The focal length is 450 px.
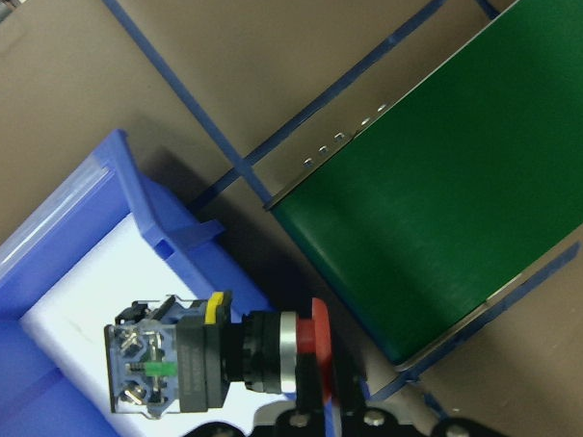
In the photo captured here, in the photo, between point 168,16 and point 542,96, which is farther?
point 168,16

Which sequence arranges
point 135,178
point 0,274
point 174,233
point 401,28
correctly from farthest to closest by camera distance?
point 401,28, point 0,274, point 135,178, point 174,233

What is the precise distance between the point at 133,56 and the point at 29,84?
99 mm

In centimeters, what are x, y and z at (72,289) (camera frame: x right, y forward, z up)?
(-18.5, 37.6, -6.0)

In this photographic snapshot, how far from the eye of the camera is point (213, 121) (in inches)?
15.43

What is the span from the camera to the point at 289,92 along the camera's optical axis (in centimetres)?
38.7

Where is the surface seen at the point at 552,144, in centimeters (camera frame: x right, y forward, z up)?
(18.0, 31.0, 5.1)

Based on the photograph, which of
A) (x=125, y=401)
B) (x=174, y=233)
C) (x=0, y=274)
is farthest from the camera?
(x=0, y=274)

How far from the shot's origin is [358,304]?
12.73 inches

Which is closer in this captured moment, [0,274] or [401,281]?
[401,281]

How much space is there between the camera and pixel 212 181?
0.396 metres

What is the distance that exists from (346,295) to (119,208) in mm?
194

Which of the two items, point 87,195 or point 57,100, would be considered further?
point 57,100

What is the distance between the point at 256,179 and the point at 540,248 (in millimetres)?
226

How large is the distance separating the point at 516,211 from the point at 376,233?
98mm

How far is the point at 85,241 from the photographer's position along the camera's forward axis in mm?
363

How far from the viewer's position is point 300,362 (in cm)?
14.9

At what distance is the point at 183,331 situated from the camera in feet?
0.552

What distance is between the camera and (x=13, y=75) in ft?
1.312

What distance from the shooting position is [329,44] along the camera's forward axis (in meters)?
0.383

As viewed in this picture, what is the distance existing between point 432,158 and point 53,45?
340 millimetres

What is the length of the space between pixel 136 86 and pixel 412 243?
0.271 m

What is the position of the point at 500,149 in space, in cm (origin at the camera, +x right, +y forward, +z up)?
(14.6, 31.3, 4.8)
